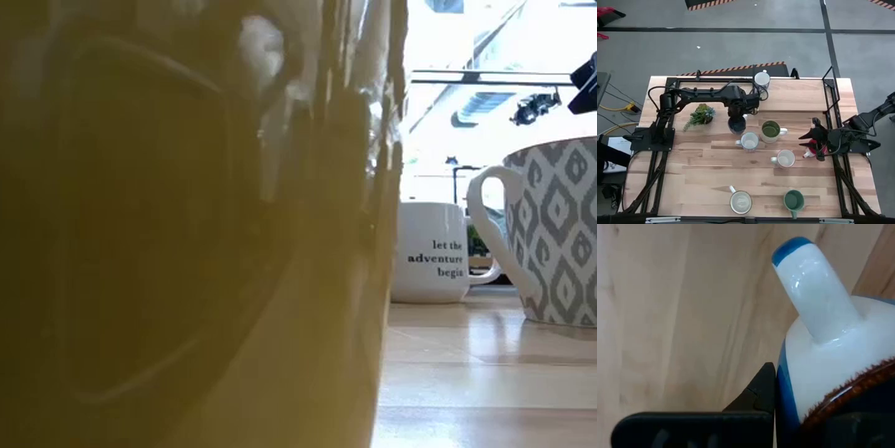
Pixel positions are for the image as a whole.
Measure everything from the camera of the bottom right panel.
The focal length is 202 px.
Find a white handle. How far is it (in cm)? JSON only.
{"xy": [812, 280], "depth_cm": 6.0}
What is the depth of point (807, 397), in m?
0.059
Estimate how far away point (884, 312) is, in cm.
6.4
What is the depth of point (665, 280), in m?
0.163
